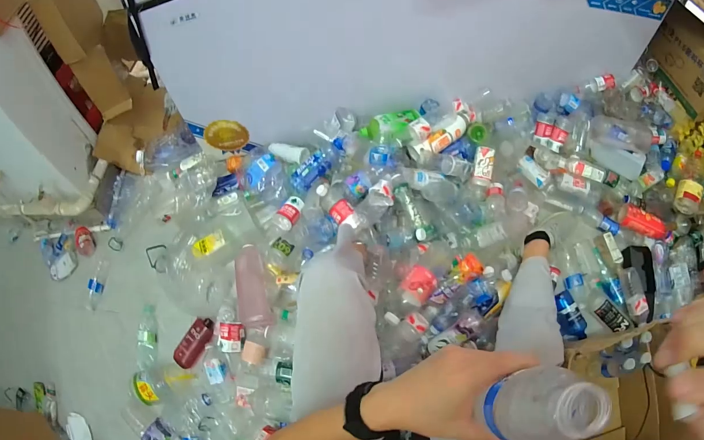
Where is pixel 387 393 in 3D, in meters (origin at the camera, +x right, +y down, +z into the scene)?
(0.027, 0.167, 0.311)

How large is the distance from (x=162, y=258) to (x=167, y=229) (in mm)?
127

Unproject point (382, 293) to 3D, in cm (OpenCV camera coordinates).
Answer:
(7.9, 19.7, 93.6)

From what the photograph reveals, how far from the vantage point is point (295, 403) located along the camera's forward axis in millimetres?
551

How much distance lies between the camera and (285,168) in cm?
120.4

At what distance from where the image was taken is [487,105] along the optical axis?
1.168 metres

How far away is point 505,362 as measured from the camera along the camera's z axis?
0.247 meters

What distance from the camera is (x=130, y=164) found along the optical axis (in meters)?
1.364

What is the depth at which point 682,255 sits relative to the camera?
905mm

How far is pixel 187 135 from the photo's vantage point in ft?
4.234

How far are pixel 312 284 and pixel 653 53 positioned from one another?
1703 mm

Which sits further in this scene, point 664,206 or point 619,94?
point 619,94

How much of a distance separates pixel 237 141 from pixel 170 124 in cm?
53.4

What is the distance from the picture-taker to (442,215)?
98.6cm

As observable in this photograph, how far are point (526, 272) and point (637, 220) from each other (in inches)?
21.51

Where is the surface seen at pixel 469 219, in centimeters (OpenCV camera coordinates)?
(33.1, 0.0, 96.7)

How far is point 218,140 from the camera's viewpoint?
1.212 m

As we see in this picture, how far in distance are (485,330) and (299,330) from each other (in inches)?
22.33

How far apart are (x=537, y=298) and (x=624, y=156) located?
73.3 centimetres
